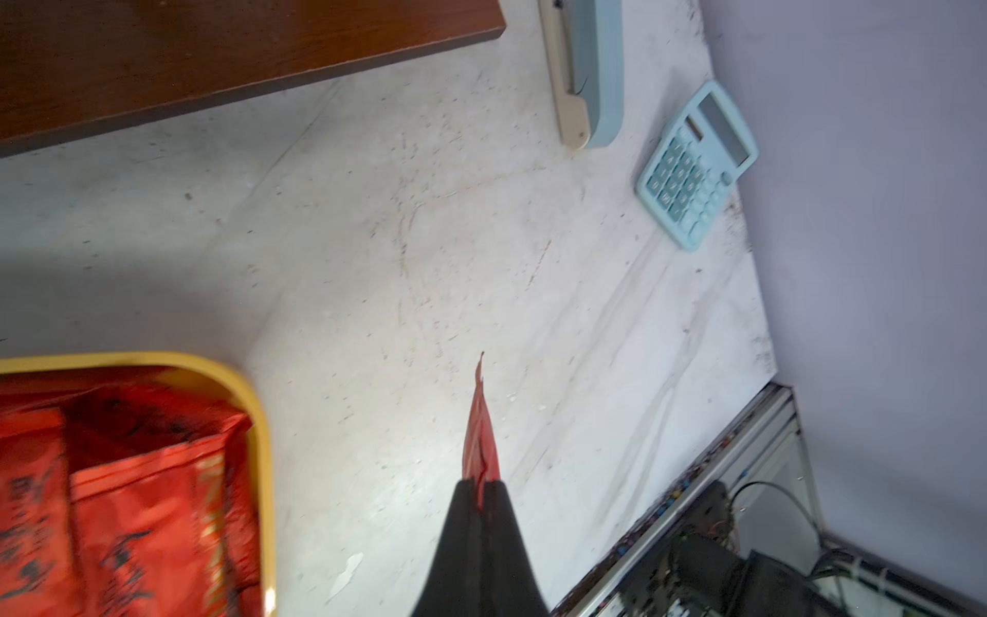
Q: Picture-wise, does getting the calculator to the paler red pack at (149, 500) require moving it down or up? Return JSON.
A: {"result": "down"}
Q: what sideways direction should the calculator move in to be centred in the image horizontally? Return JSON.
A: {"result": "left"}
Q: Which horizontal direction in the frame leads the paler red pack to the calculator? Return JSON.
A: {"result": "right"}
